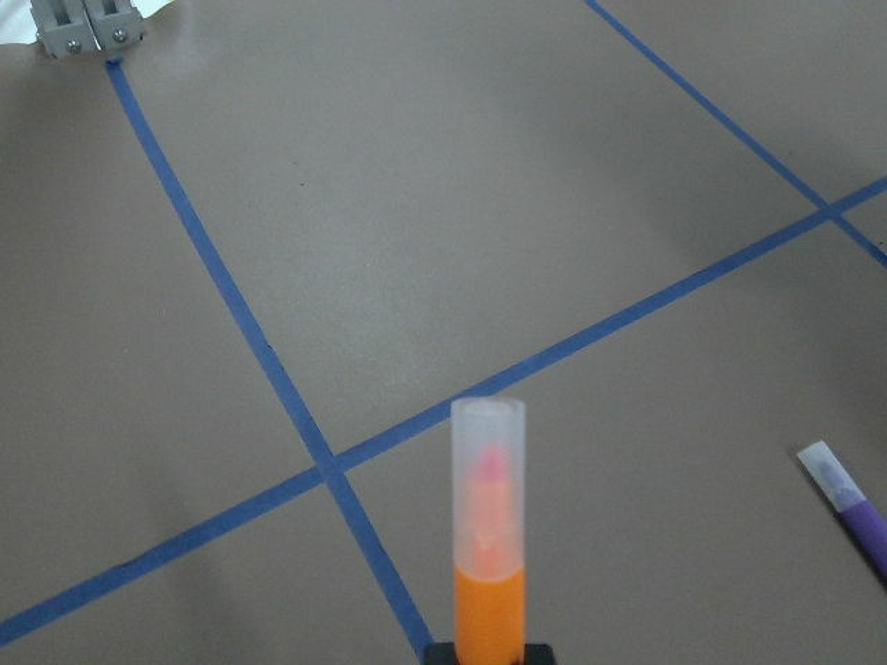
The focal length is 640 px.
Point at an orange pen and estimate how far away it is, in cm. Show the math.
Pixel: (488, 426)
Edge pixels: (453, 531), (523, 531)
Size in the image = 523 − 453 = 70 px
Real size ≈ 1.5 cm
Depth = focal length × real size ÷ size in the image = 640 × 1.5 ÷ 70 = 13.7 cm
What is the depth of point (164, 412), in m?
0.316
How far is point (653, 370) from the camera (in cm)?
35.7
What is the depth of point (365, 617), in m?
0.278
